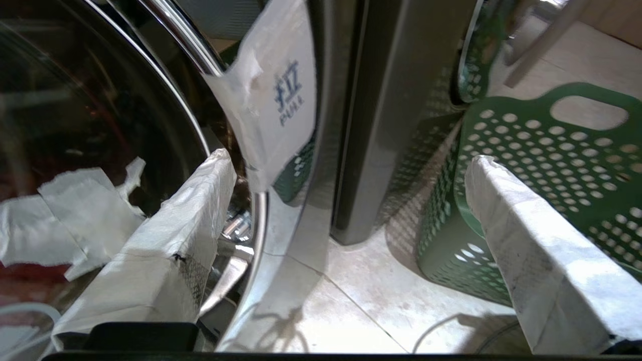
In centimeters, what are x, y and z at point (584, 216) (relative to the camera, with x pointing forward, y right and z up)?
(59.6, 48.6, -6.0)

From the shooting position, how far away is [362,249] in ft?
2.371

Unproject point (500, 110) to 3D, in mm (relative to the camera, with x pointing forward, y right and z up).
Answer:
(513, 283, 117)

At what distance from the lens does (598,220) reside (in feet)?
1.906

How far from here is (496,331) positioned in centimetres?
63.8

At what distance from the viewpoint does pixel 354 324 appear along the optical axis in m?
0.637

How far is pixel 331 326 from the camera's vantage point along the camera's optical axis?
0.634 metres

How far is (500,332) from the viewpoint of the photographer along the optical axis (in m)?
0.634

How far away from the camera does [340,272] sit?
697mm

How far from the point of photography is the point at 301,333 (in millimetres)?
624

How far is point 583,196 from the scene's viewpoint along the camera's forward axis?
23.02 inches
